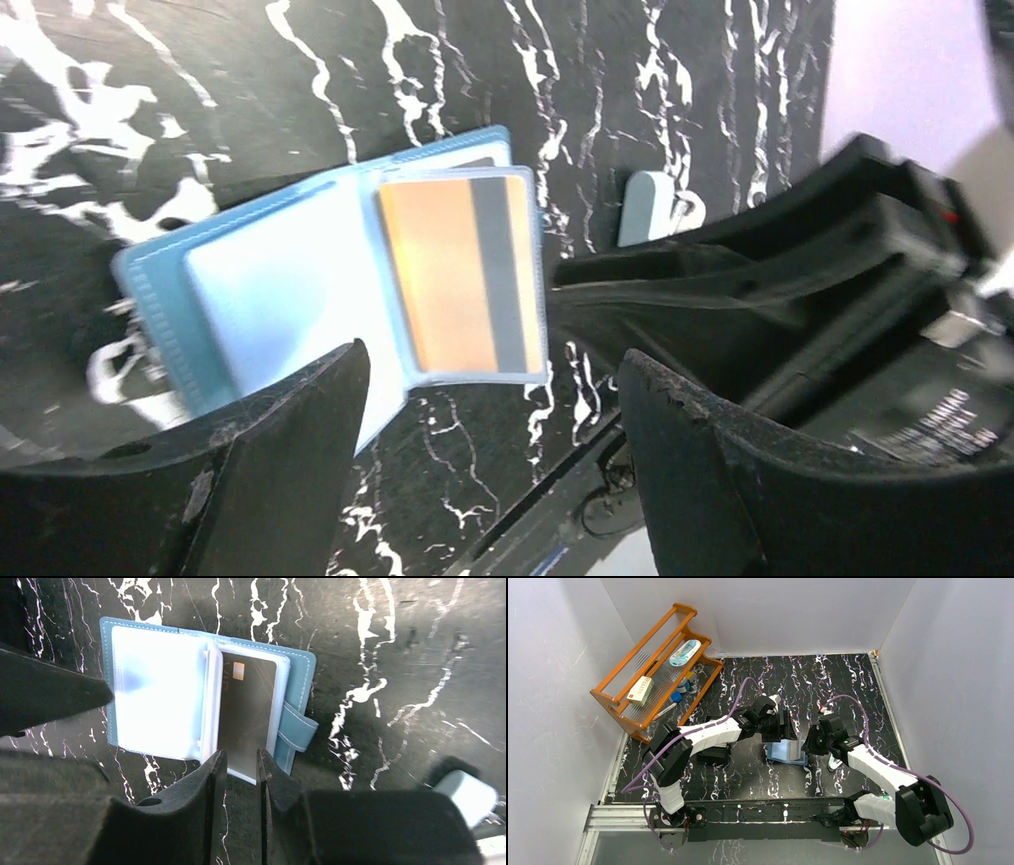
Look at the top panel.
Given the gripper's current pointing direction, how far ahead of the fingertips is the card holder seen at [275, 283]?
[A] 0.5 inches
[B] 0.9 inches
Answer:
B
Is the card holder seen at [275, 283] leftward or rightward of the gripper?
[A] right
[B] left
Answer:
B
